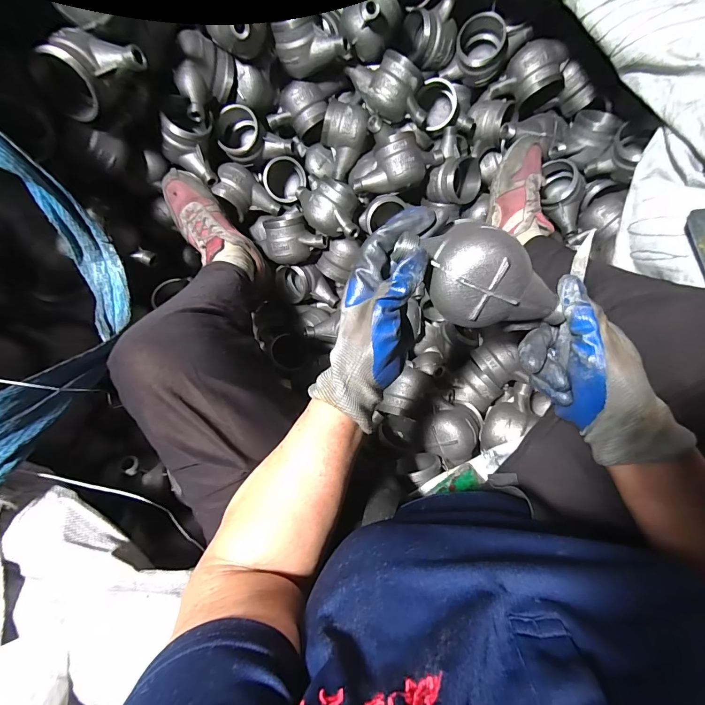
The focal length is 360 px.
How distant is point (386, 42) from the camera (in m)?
0.566

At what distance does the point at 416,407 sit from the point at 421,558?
355 millimetres

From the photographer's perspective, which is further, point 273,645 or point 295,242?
point 295,242

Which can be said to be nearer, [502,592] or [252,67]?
[502,592]

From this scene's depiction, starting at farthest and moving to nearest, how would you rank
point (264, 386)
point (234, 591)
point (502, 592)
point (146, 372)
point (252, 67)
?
point (252, 67)
point (264, 386)
point (146, 372)
point (234, 591)
point (502, 592)

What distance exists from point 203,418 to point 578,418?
1.053 ft

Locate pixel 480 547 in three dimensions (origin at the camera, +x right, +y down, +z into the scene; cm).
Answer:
(7.9, 11.9, 21.9)

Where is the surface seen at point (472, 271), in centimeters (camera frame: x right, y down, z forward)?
(9.1, -6.1, 27.0)

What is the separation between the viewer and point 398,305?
27.7 cm

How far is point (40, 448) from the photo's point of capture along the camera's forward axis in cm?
45.1

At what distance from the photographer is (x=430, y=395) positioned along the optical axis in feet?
1.799

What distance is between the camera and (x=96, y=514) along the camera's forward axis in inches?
14.85

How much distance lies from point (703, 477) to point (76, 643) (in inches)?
22.26

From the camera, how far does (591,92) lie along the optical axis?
0.632m

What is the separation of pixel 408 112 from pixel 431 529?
64.6 cm

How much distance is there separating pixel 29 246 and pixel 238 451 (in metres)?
0.421

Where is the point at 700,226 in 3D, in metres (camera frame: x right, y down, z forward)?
(0.385, -0.140, 0.395)

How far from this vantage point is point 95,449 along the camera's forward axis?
1.700 ft

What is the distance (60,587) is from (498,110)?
920 millimetres

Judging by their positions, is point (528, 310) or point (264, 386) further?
point (264, 386)

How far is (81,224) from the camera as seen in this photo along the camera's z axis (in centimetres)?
42.6

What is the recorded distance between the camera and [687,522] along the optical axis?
25.8 centimetres

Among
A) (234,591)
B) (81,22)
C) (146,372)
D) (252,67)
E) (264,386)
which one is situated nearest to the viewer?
(234,591)
